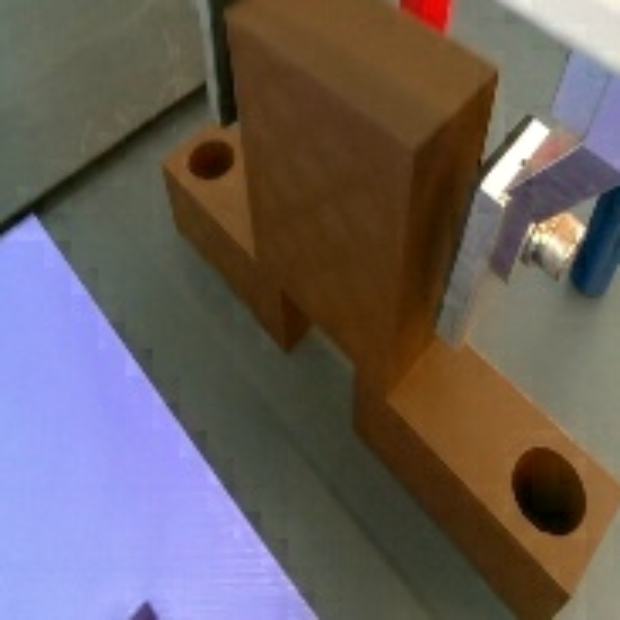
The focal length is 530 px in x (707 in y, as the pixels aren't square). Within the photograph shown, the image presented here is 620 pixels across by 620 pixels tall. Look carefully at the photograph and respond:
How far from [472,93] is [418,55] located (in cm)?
1.4

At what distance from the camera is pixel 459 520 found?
0.157 metres

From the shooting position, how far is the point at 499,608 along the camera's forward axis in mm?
158

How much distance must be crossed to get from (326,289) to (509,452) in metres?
0.062

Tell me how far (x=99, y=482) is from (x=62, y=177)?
0.157 m

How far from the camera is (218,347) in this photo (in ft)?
0.674

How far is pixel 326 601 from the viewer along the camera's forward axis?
0.160 metres

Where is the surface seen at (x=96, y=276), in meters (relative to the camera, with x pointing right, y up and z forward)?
(-0.091, 0.011, 0.224)

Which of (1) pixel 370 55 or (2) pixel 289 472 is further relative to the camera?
(2) pixel 289 472

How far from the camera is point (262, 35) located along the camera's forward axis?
0.124 meters

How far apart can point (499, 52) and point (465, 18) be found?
0.032 meters

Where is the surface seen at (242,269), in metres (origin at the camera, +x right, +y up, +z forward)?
(-0.025, 0.011, 0.199)

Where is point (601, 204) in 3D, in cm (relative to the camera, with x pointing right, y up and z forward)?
(10.5, 2.9, 19.1)

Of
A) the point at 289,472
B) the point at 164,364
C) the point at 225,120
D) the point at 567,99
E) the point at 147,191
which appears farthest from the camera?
the point at 147,191

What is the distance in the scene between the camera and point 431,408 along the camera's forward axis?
15.6 cm

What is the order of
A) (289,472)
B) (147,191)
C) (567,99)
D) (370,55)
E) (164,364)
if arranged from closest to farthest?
(567,99) < (370,55) < (289,472) < (164,364) < (147,191)

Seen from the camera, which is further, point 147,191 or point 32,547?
point 147,191

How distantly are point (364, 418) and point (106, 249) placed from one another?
13.0cm

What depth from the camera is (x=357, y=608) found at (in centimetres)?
15.9

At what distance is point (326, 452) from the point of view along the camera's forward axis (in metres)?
0.183

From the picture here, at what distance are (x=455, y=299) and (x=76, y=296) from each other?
10.3 cm

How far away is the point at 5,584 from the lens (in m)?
0.111

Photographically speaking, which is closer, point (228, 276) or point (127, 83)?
point (228, 276)
